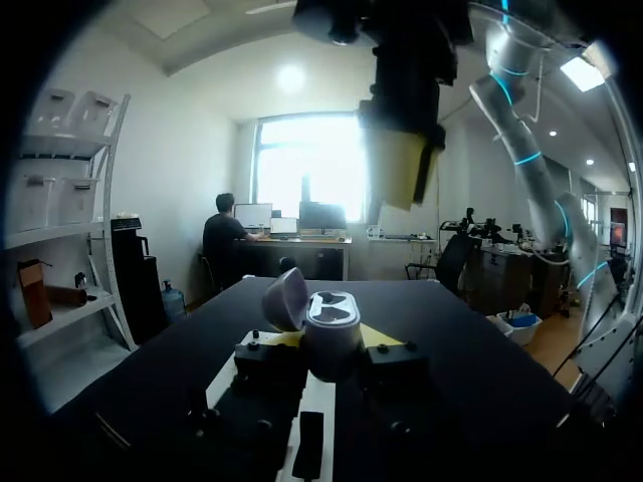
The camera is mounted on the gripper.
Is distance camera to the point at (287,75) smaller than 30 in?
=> no
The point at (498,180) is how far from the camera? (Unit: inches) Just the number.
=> 92.9
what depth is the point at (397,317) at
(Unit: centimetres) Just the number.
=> 42.2
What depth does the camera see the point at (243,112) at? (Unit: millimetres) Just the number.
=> 2535
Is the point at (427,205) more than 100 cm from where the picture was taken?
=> yes
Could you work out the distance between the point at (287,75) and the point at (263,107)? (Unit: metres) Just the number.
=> 0.788
